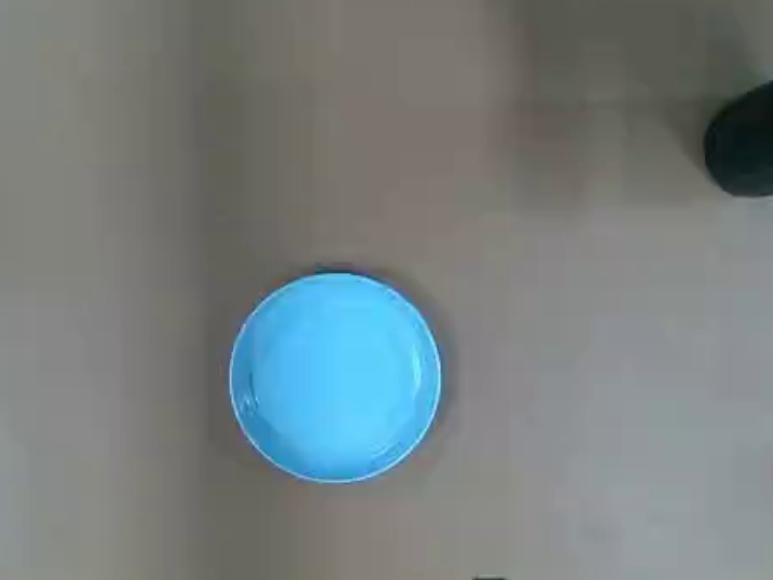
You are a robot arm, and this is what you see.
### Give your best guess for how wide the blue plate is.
about 0.197m

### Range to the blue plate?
about 0.653m

